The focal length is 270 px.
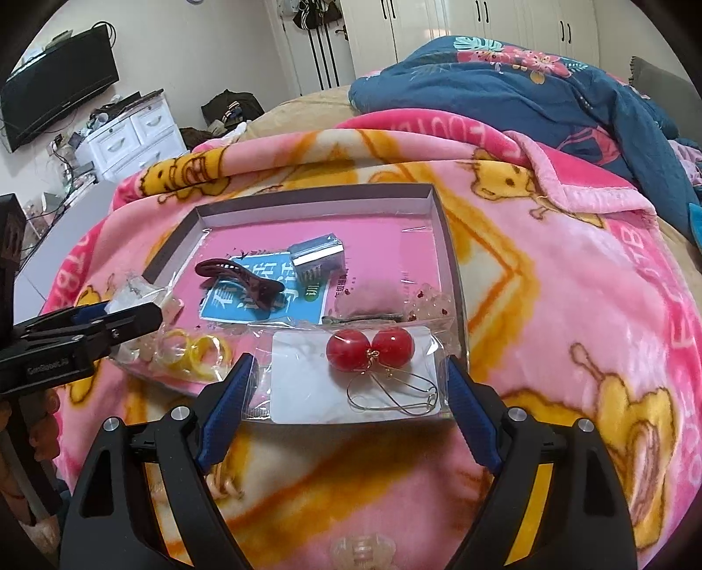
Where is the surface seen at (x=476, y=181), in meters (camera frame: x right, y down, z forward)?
(0.164, -0.137, 0.300)

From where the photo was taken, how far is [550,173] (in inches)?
10.35

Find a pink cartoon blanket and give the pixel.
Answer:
(571, 307)

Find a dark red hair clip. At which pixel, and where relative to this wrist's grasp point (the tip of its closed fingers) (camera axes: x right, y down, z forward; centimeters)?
(239,279), offset (-9.9, -4.5, 9.9)

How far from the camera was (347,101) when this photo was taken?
85.4cm

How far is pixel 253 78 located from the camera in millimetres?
1988

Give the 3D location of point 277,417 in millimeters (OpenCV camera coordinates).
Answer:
(-28, 51, 95)

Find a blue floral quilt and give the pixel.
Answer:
(527,88)

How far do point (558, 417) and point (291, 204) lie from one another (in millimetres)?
326

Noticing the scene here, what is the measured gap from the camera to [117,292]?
0.157 meters

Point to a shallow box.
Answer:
(445, 246)

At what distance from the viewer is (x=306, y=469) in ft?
0.452

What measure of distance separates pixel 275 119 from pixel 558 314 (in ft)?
3.291

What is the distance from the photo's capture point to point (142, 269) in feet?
0.984

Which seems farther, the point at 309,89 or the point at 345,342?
the point at 309,89

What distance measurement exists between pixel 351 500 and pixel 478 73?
1.865ft

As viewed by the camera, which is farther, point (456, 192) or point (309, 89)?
point (309, 89)

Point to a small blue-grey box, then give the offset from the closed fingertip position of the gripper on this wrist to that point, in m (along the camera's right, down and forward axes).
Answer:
[318, 259], offset (-0.026, -0.060, 0.087)

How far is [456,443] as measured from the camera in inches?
5.35

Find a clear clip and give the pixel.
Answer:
(360,550)

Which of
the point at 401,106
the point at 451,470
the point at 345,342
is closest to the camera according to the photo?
the point at 345,342

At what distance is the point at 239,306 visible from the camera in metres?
0.231

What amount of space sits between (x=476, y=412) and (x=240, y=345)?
183 millimetres
